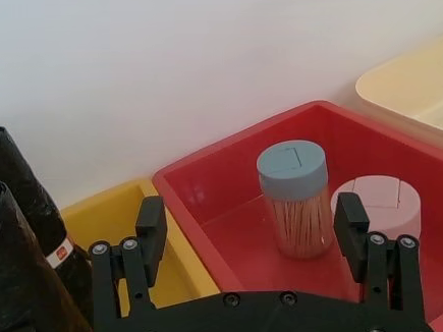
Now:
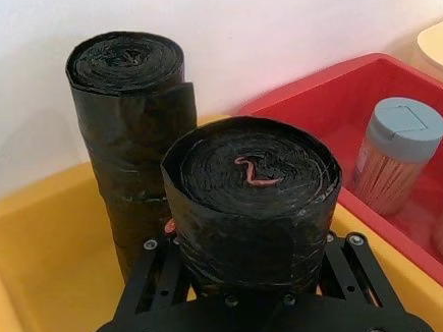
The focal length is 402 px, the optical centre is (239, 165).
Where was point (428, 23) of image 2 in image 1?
[385, 61]
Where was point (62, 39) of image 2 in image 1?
out of view
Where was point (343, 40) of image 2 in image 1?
[265, 96]
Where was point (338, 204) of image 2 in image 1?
[190, 247]
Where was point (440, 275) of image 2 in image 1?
hidden
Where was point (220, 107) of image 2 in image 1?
[138, 174]
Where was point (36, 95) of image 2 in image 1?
out of view
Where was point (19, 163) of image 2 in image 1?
out of view
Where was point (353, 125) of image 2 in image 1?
hidden
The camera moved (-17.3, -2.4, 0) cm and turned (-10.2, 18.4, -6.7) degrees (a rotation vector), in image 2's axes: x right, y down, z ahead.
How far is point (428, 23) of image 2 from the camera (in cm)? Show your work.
Match in image 1: (385, 61)
Lens distortion: small
Without the rotation = (385, 61) rotated by (10.2, -18.4, 6.7) degrees = (269, 0)
Shift in x = 269 - 428 = -159 px
Pixels from centre = 269 - 239 = 30 px
Depth = (focal length × move right - pixels from centre × move ahead) / shift = (402 × (-17.3) - 30 × 0) / (-159) = (-6954.6 - 0) / (-159) = -6954.6 / (-159) = 43.7 cm
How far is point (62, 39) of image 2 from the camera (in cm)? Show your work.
Match in image 1: out of view, so can't triangulate
Depth by eye ≈ 19.6 cm
